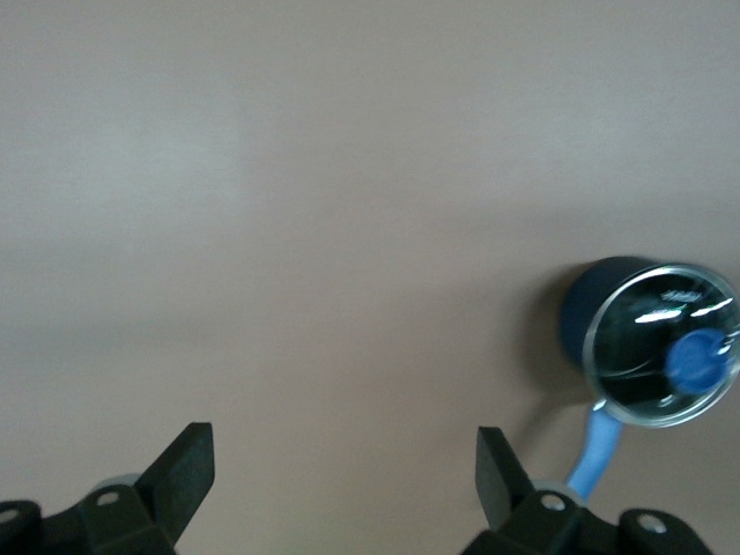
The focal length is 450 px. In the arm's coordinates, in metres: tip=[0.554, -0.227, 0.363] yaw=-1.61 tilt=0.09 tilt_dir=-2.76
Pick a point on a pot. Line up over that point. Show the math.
Pot: at (601, 313)
Going straight down, the gripper lands at: (352, 282)
Error right in the image: about 0.253 m
Error up in the image: about -0.025 m
Image right, in the arm's axes = (cos(yaw), sin(yaw)) = (cos(-1.61), sin(-1.61)) = (-0.039, -0.999)
Image up, in the arm's axes = (-sin(yaw), cos(yaw)) = (0.999, -0.039)
Move = error right * image right + error up * image up = 0.253 * (-0.039, -0.999) + (-0.025) * (0.999, -0.039) = (-0.035, -0.252) m
Target = tip + move = (0.554, -0.227) + (-0.035, -0.252) = (0.519, -0.479) m
Length of the move = sqrt((-0.035)^2 + (-0.252)^2) = 0.254 m
Lined up to begin with (within 0.02 m)? 0.254 >= 0.02, so no
